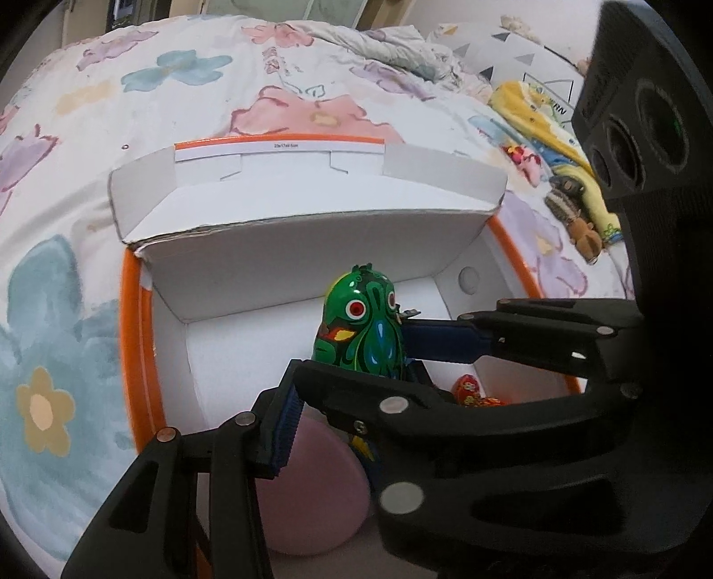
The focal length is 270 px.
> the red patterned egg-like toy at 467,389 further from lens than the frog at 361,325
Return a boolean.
true
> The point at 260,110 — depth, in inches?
~11.0 inches
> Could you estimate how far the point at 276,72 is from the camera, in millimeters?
~379 millimeters
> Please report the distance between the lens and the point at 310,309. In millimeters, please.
~195 millimeters
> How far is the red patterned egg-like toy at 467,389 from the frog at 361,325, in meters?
~0.145 meters
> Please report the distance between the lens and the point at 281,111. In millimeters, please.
~288 millimeters
